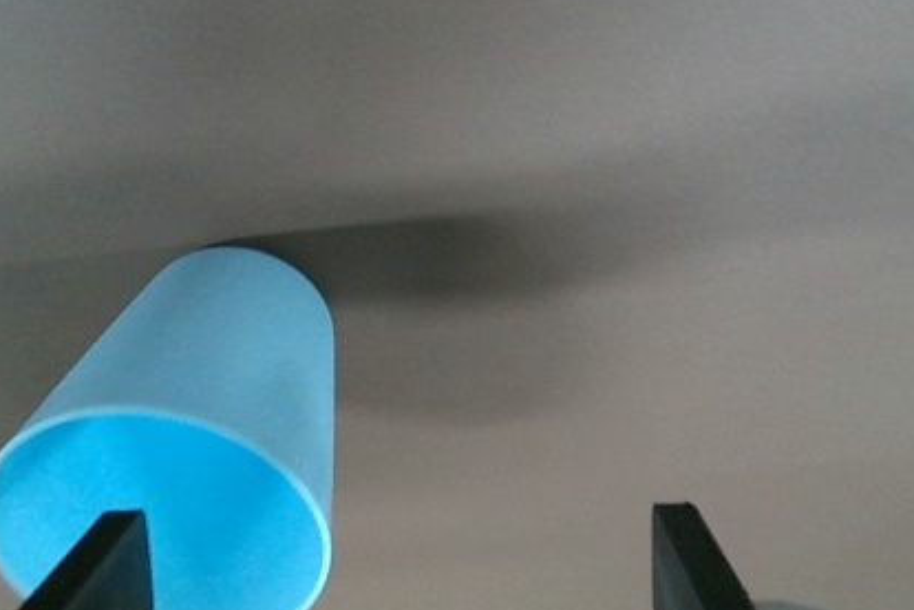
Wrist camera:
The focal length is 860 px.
The separation between the fingertips and the paler blue cup measures 1.9 inches.
